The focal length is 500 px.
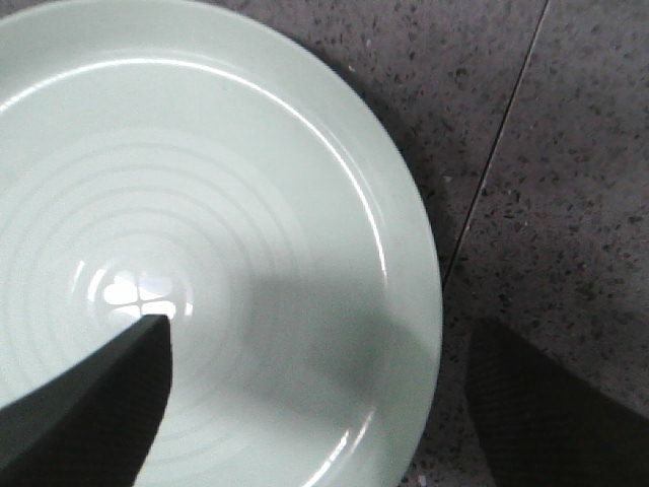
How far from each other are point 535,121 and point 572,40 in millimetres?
32

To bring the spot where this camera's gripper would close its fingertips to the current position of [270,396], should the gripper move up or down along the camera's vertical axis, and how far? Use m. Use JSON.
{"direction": "down", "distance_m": 0.026}

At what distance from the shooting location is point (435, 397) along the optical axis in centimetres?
16.9

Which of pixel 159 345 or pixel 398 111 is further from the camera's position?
pixel 398 111

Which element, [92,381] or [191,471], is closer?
[92,381]

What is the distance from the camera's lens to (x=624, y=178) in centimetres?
17.3

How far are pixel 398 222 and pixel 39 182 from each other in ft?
0.394

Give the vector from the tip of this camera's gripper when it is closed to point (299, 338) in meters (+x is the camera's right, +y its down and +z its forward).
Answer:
(-0.007, 0.007, 0.048)

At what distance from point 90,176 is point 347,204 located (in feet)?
0.284

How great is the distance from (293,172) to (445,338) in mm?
76

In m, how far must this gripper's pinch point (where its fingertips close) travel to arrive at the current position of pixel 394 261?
0.055

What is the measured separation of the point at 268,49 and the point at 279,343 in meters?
0.097

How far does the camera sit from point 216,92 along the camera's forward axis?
0.172m

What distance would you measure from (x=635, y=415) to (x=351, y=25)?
145 millimetres

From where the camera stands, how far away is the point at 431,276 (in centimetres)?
15.8

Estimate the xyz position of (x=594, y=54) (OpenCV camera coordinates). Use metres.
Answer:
(0.095, -0.060, 0.176)

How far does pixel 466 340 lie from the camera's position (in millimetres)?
112

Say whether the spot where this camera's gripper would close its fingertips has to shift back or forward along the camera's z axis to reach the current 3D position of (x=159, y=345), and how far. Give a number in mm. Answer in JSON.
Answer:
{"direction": "back", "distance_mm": 19}

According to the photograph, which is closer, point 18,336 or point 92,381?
point 92,381

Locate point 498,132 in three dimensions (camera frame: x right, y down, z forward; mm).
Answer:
(61, -33, 175)

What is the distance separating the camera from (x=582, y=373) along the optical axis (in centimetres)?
17.0

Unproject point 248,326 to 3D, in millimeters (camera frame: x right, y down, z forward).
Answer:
(-24, 33, 168)

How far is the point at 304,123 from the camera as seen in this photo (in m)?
0.170

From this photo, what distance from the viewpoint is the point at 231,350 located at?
168 mm

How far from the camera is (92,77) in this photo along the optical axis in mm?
168
